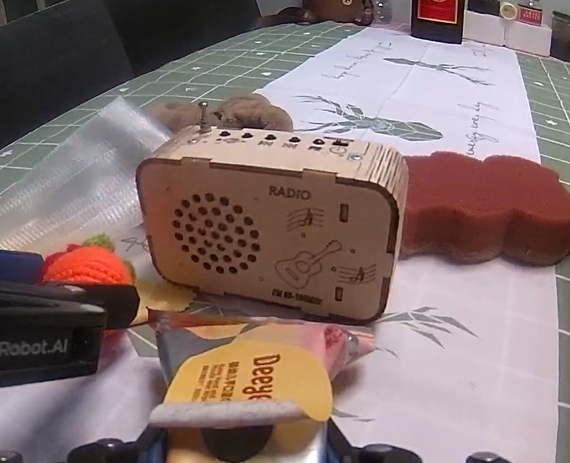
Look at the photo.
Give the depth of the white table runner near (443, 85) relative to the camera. ~55.5 centimetres
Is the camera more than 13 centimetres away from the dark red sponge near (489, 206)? yes
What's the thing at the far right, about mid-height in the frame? A dark red, wavy-edged sponge-like block
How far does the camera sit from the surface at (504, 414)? ~17.4 centimetres
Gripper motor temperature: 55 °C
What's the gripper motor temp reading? The gripper motor is reading 55 °C.
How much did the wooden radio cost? Can't tell, the photo doesn't show a price for it.
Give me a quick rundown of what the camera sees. A boxy wooden radio stands on a white runner with leaf and antler prints, laid over a green tiled-pattern table. A snack-type packet with a yellow label is in front of it, with a dark red wavy block behind and an orange knitted-looking item to the left. Part of a black gripper shows at the left edge, and there are dark chairs and assorted items in the background.
